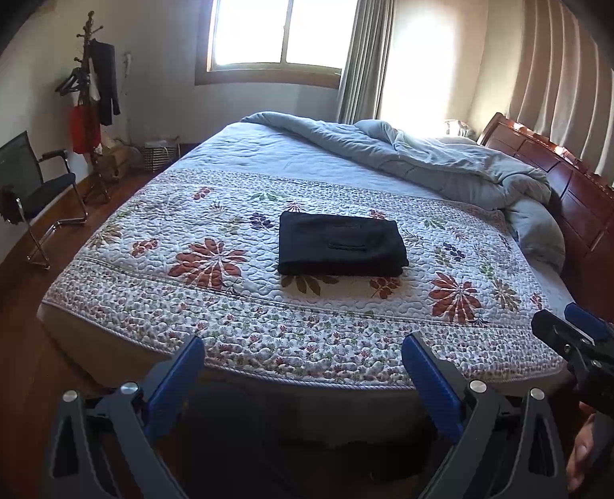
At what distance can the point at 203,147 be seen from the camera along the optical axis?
1175 mm

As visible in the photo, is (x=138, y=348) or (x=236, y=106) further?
(x=236, y=106)

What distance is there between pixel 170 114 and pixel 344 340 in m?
2.652

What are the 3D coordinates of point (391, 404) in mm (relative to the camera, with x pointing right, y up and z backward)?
(162, -289, -376)

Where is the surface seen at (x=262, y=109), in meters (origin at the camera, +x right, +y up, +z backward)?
(-0.405, 1.318, -2.013)

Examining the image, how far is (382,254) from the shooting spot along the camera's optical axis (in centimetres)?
55.4

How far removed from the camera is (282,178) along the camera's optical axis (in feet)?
3.192

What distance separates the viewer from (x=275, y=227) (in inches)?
26.36

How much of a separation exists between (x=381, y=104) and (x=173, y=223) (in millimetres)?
1958

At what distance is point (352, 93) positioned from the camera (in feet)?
5.738

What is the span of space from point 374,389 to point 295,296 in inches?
9.54

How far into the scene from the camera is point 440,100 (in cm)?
176.2

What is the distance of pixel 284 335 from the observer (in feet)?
1.374

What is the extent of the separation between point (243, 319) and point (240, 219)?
0.331 m

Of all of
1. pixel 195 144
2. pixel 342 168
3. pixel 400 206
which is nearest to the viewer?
pixel 400 206

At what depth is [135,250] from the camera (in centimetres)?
50.7

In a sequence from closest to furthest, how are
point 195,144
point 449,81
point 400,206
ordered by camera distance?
point 400,206, point 449,81, point 195,144

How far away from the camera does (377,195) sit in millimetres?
942

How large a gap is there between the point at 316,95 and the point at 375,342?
7.133ft

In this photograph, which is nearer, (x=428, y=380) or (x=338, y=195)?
(x=428, y=380)

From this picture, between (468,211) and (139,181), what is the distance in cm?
251.1

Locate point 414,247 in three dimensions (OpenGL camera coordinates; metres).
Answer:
(0.316, 0.010, -0.673)
